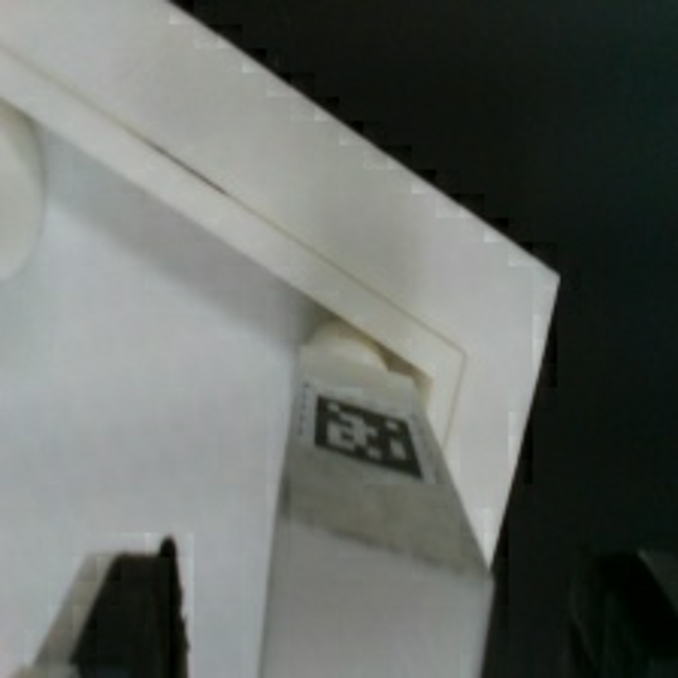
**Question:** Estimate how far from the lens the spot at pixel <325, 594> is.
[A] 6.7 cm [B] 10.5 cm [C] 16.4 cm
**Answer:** A

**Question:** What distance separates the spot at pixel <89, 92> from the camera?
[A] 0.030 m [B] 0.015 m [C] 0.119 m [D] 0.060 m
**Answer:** C

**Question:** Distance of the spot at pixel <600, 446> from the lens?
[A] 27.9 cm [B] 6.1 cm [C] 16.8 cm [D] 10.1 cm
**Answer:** C

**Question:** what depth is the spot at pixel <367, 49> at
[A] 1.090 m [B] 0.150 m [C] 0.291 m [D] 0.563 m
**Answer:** B

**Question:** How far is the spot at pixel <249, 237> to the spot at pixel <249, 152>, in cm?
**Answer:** 1.2 cm

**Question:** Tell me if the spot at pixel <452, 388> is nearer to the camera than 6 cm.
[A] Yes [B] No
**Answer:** B

